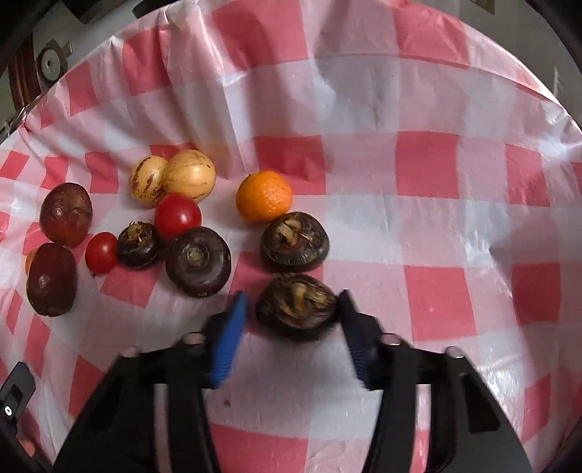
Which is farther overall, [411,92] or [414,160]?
[414,160]

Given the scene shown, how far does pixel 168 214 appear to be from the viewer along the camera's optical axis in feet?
0.448

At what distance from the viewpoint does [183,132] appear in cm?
15.5

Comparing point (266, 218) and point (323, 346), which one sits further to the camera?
point (266, 218)

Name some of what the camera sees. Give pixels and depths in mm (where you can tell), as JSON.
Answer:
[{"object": "dark water chestnut", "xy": [297, 305]}, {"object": "red-and-white checked tablecloth", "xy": [429, 170], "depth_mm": 145}, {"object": "mandarin", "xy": [263, 196], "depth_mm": 139}]

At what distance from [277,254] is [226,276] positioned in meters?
0.033

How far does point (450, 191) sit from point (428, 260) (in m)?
0.060

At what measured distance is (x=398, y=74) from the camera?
0.101 m

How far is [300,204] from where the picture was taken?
0.173 metres

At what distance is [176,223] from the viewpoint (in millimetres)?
137

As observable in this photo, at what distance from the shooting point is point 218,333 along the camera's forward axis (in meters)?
0.080

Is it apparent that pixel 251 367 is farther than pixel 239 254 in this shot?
No

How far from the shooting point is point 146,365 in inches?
2.39

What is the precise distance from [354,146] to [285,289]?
0.365 ft

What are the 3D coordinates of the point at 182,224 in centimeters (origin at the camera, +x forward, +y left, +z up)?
(13.8, 7.4, 1.2)

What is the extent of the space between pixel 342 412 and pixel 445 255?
13.0cm

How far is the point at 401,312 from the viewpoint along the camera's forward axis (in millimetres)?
121

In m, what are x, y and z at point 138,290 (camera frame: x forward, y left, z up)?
(0.130, 0.109, -0.034)
